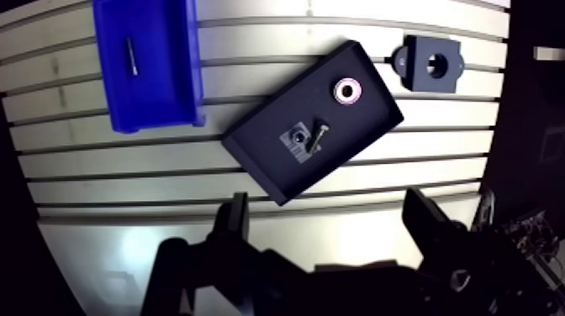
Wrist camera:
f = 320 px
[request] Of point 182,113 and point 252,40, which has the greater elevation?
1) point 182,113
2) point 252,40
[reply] 1
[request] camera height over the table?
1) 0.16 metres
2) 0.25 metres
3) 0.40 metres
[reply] 3
